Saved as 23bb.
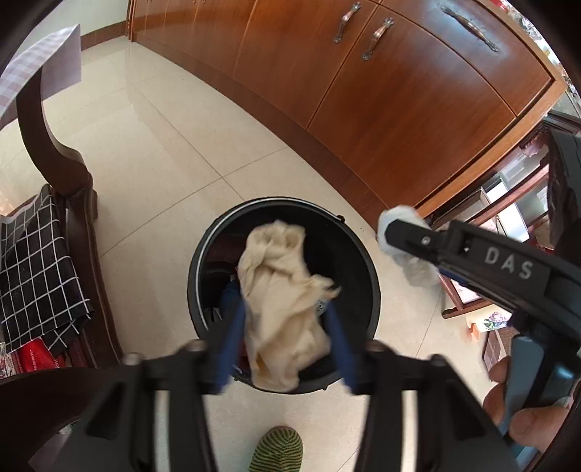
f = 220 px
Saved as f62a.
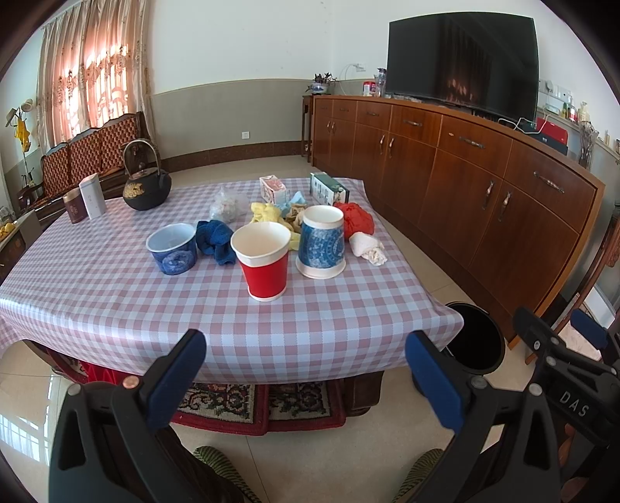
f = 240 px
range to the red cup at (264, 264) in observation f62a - 9.7 inches
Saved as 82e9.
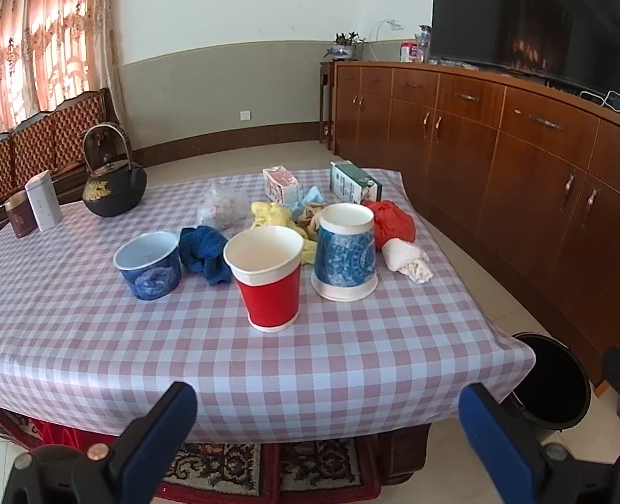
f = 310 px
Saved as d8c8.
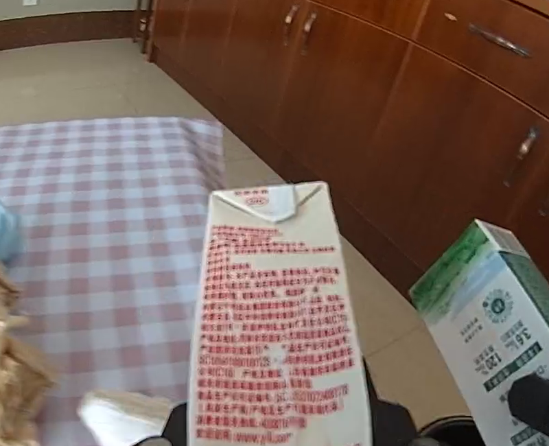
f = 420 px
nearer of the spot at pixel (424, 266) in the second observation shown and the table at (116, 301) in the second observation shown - The table at (116, 301) in the second observation shown
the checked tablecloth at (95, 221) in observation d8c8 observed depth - 11.7 inches
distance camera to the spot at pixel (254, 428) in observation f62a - 17.3 inches
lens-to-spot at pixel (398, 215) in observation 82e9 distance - 15.1 inches
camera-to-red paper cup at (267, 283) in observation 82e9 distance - 9.7 inches
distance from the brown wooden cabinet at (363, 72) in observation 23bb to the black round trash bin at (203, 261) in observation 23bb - 20.8 inches
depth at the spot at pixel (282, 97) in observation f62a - 86.4 inches
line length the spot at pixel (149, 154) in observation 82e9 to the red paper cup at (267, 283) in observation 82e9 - 108.0 inches
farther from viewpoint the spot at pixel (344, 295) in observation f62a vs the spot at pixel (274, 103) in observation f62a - The spot at pixel (274, 103) in observation f62a
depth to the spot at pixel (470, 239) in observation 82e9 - 46.3 inches
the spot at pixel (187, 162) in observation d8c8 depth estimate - 15.2 inches
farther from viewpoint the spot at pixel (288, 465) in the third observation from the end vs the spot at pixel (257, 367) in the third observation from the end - The spot at pixel (288, 465) in the third observation from the end
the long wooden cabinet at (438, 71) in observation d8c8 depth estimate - 31.2 inches
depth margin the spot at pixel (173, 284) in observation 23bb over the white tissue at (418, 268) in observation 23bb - 11.4 inches
